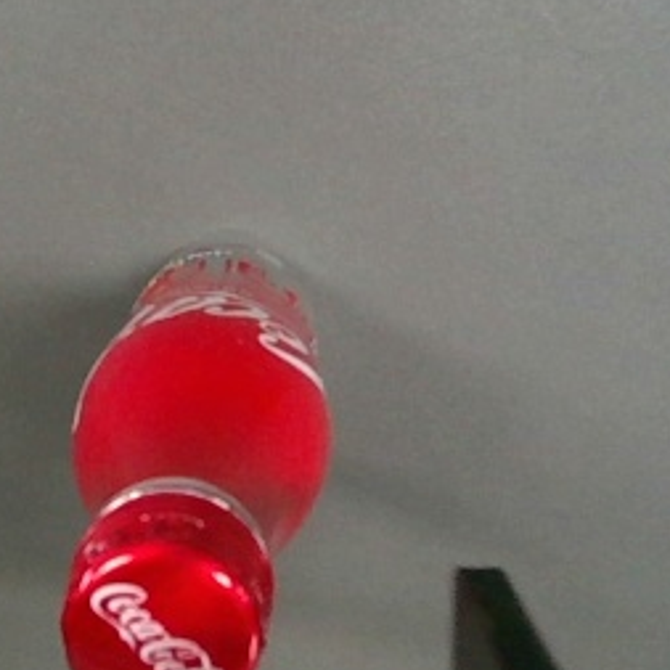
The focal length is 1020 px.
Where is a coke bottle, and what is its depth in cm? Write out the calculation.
Location: (202, 409)
Endpoints: (79, 478), (317, 493)
Apparent size = √((317 - 79)² + (493 - 478)²) = 238 px
Real size ≈ 4.2 cm
Distance from the camera = focal length × real size / apparent size = 1020 × 4.2 / 238 = 18.0 cm
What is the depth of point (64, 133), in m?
0.306
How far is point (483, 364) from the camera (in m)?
0.314
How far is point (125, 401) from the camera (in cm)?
17.9
